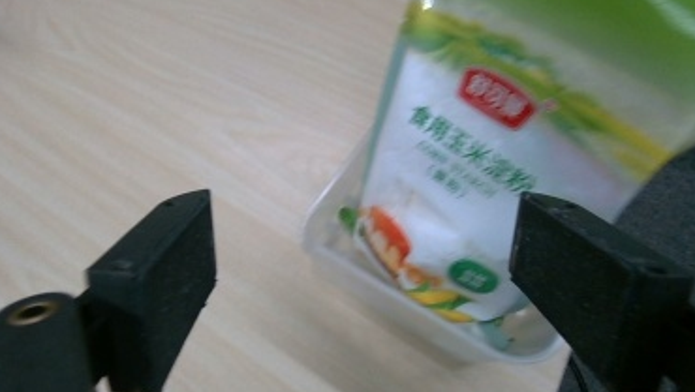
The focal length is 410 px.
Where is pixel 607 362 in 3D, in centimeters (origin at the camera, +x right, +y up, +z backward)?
(4.5, -2.9, -7.3)

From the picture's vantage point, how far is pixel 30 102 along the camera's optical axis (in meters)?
0.36

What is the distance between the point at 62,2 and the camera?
0.43m

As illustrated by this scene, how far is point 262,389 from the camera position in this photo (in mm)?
253

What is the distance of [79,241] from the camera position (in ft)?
0.97

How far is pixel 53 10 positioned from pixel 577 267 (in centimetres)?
54.1

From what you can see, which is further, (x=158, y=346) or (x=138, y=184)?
(x=138, y=184)

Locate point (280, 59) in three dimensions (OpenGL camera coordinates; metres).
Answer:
(-0.065, 0.133, -0.391)

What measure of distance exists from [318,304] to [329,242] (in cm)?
4.6

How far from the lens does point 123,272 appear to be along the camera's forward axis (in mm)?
62

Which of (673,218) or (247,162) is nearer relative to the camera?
(247,162)

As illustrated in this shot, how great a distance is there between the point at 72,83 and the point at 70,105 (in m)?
0.03

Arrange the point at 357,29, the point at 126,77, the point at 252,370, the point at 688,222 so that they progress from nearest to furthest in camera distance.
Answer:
the point at 252,370 < the point at 126,77 < the point at 357,29 < the point at 688,222

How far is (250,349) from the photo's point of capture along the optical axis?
10.35 inches

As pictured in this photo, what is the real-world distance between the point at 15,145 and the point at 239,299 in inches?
9.69

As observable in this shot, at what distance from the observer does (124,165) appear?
32.8cm

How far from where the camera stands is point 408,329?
272 mm

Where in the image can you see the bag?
(513, 141)
